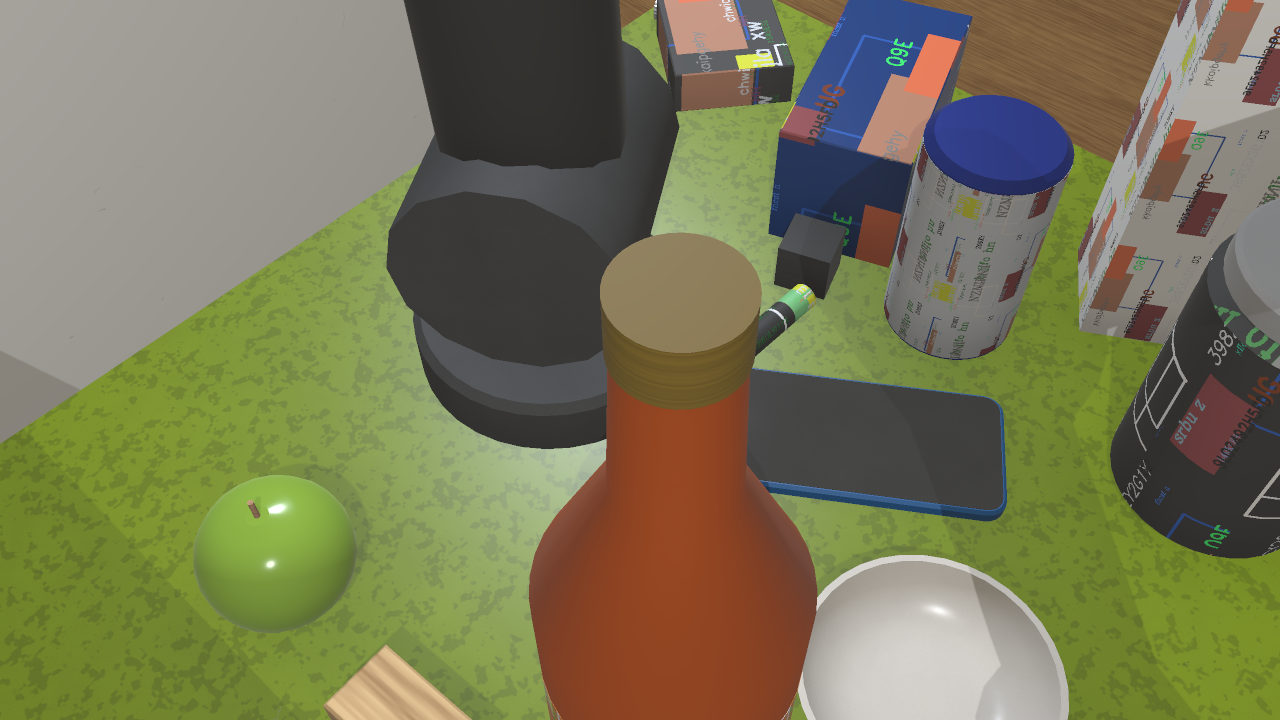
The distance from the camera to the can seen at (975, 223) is 51 centimeters.
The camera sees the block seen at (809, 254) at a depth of 59 centimeters.
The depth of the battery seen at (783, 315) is 59 centimeters.
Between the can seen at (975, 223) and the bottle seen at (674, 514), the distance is 31 centimeters.
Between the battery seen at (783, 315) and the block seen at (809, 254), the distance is 4 centimeters.
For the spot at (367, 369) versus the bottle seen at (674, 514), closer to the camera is the bottle seen at (674, 514).
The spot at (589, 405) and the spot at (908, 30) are 29 centimeters apart.
